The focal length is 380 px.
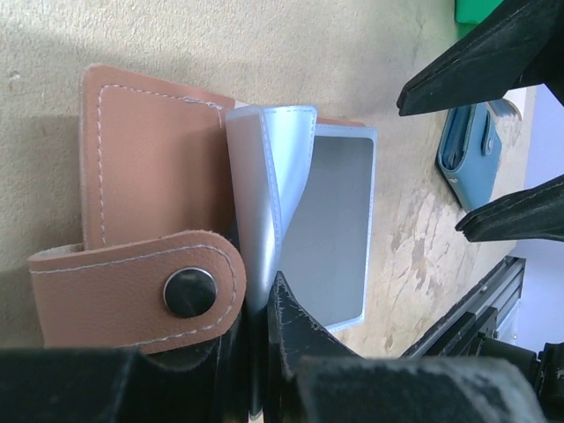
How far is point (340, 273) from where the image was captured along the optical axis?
6.68 inches

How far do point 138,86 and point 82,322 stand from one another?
0.055m

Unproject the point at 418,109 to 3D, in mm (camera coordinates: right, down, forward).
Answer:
(58, -44, 163)

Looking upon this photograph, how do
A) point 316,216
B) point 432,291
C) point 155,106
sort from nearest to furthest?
point 155,106 < point 316,216 < point 432,291

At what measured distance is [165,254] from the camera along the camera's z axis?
2.85 inches

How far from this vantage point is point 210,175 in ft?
0.368

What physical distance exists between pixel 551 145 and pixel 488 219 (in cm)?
60.3

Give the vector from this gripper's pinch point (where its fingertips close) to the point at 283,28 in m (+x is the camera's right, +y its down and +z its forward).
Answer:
(0.010, -0.104, 0.015)

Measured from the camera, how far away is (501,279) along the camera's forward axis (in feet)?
1.856

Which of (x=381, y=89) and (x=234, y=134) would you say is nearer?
(x=234, y=134)

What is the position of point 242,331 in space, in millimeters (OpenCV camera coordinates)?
(-10, 30, 94)

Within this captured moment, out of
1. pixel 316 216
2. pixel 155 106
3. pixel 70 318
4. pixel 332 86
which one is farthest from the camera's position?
pixel 332 86

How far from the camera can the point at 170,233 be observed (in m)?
0.100

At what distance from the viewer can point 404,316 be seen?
30.9 cm

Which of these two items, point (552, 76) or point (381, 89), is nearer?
point (552, 76)

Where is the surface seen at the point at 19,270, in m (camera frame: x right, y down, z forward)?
(-0.071, 0.016, 0.101)

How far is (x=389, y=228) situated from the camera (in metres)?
0.265

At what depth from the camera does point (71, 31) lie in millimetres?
103

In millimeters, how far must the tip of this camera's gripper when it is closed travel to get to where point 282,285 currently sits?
31

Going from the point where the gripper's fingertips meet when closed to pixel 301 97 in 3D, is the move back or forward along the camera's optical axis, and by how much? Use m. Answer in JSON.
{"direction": "forward", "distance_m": 0.030}

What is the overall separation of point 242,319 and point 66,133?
0.234 feet

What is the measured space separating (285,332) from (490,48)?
0.135m

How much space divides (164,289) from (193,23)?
9.9cm

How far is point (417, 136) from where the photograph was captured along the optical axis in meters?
0.279

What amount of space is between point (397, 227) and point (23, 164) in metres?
0.233

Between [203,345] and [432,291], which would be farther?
[432,291]

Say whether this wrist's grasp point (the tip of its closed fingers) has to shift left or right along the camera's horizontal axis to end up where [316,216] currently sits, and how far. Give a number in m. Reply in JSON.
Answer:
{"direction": "right", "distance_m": 0.023}
